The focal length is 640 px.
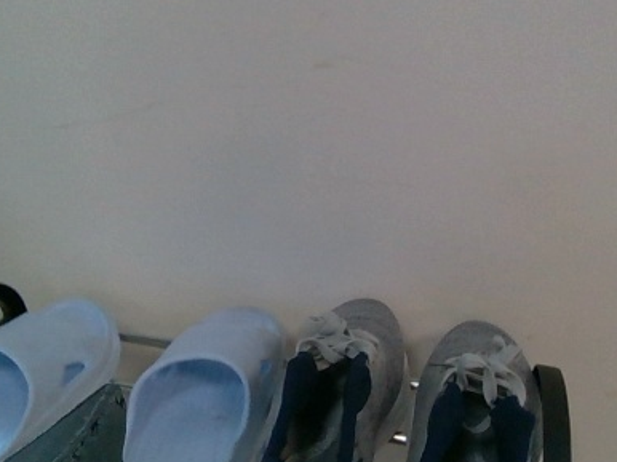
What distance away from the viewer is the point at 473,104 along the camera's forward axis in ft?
1.50

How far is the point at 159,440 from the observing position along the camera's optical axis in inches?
17.38

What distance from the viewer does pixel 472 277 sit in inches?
20.07

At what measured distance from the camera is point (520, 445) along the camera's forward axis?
33.0 centimetres

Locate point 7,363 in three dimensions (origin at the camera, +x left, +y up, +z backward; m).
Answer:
(0.251, -0.111, -0.535)

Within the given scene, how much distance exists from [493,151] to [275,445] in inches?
10.35

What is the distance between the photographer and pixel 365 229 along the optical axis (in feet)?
1.70

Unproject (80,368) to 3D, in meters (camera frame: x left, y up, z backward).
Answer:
(0.188, -0.114, -0.529)

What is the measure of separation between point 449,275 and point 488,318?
0.05 metres

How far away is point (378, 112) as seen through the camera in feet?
1.57

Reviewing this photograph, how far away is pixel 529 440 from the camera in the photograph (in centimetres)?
33.5

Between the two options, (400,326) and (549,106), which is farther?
(400,326)

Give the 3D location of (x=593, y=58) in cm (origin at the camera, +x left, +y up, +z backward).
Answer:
(-19.2, 11.6, -42.3)

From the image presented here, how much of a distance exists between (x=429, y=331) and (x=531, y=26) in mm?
255

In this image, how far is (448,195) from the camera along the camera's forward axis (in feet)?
1.61

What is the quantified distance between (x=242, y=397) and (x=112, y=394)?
0.41 m

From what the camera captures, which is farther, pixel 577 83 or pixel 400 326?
pixel 400 326

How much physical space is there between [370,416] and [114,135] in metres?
0.32

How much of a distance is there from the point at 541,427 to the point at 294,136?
0.28m

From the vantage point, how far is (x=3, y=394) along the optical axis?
0.50 meters
